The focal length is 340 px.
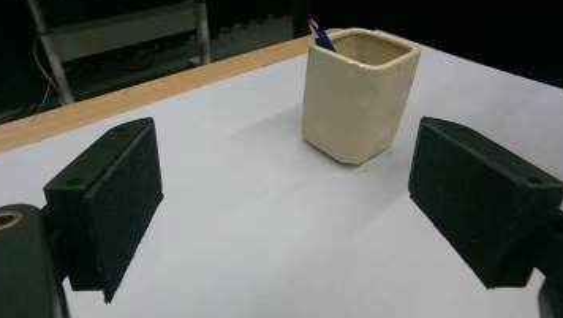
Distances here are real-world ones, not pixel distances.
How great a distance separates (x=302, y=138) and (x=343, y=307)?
0.648 feet

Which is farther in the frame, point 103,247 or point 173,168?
point 173,168

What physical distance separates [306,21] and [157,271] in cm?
148.0

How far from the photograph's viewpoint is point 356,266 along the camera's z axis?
0.850ft

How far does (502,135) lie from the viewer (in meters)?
0.40

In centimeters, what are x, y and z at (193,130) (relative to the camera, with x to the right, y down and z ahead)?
(-10.2, -3.3, 39.4)

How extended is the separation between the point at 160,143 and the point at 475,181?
33.9 cm

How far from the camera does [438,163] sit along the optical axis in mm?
102

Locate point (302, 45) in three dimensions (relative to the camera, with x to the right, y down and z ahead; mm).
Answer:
(39, -215, 648)

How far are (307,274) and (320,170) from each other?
120mm

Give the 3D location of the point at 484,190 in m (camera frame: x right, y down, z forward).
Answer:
(0.049, 0.008, 0.086)

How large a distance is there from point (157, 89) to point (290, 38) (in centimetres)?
199.9

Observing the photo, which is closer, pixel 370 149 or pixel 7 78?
pixel 370 149

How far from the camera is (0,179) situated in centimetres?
31.5

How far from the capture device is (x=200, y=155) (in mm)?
357

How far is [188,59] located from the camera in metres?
2.09

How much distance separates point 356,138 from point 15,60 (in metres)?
1.67

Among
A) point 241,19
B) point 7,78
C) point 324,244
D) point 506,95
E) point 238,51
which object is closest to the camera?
point 324,244

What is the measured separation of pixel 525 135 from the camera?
404 mm

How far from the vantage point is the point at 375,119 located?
31.3 cm

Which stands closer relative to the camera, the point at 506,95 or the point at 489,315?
the point at 489,315

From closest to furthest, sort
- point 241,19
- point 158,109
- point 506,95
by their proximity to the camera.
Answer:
point 158,109 < point 506,95 < point 241,19

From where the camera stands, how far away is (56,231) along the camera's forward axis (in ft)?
0.21
